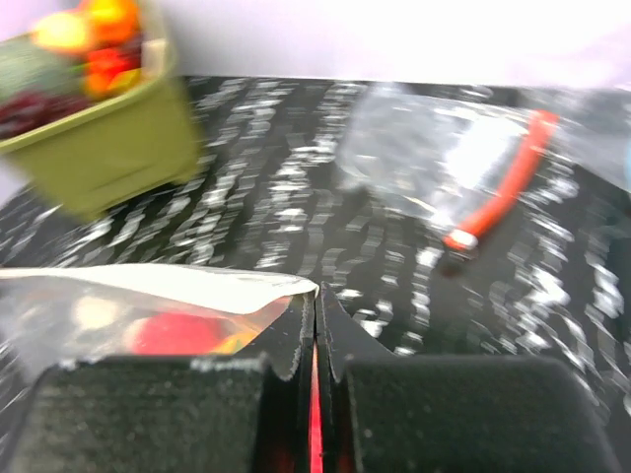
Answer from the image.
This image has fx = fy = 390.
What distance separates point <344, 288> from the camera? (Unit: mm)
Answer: 443 millimetres
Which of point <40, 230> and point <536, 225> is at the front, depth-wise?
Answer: point <536, 225>
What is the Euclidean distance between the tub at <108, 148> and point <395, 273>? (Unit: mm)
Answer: 404 millimetres
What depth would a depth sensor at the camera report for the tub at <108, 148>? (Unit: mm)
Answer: 506 millimetres
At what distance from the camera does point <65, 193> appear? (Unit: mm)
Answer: 540 millimetres
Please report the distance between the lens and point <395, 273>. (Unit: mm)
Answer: 442 millimetres
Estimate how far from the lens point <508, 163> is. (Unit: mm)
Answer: 498 millimetres
